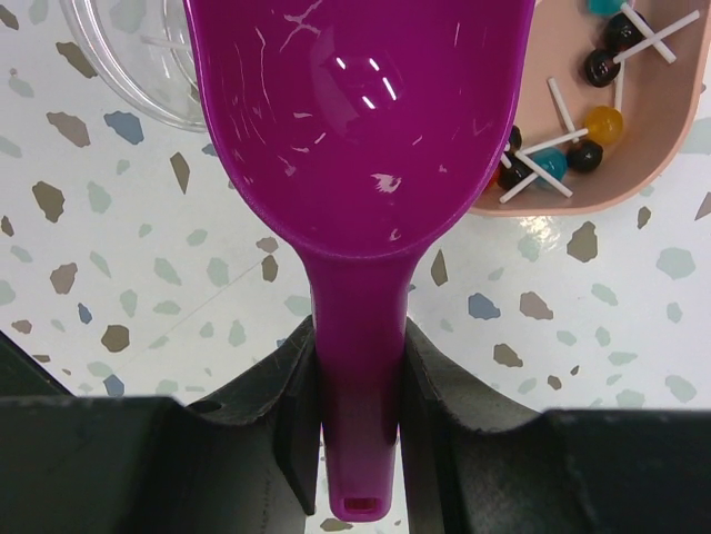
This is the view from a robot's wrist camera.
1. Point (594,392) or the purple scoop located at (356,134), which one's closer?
The purple scoop located at (356,134)
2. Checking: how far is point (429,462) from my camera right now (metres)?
Approximately 0.070 m
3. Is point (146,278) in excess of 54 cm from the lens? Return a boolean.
False
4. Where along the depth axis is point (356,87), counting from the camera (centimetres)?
Approximately 8.7 cm
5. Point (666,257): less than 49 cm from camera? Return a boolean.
True
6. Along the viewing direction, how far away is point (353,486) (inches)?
Approximately 5.2 in
